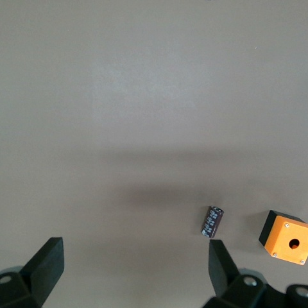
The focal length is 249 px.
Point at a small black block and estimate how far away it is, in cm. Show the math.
Position in the image: (213, 222)
Edge pixels: (205, 236), (217, 207)
Apparent size = √((217 - 205)² + (236 - 207)²) = 31 px
True size ≈ 6.7 cm
Distance = focal length · true size / apparent size = 249 · 6.7 / 31 = 53.8 cm
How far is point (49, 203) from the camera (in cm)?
54.3
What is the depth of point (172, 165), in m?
0.526
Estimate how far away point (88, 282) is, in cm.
57.5
